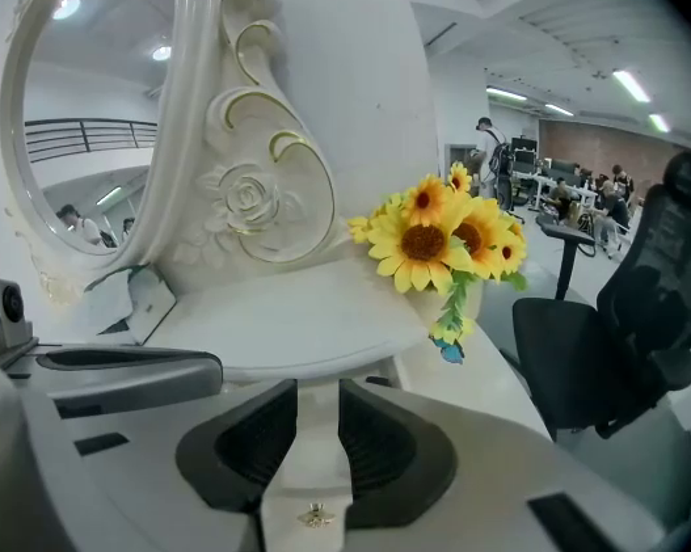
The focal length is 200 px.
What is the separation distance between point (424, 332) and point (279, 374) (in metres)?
0.108

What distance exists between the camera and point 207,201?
0.572ft

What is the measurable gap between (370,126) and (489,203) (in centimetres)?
15.1

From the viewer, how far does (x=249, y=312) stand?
7.09 inches

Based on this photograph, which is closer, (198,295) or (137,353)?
(137,353)

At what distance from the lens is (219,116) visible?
0.429ft

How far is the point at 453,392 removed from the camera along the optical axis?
0.170m

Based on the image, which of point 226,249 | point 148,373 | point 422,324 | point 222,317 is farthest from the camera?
point 226,249

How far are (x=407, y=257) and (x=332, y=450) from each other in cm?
17.7

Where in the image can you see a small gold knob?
(316, 515)

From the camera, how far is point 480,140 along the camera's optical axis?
2.635 m

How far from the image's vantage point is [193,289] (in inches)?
8.74

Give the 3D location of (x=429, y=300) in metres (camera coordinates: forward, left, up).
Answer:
(0.162, -0.071, -0.020)

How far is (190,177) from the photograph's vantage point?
153 mm

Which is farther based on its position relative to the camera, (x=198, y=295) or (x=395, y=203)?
(x=198, y=295)

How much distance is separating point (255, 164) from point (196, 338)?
179 millimetres

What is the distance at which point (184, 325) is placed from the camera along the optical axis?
16.9 cm

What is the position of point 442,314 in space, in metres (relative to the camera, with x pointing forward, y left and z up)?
(0.151, -0.077, -0.029)
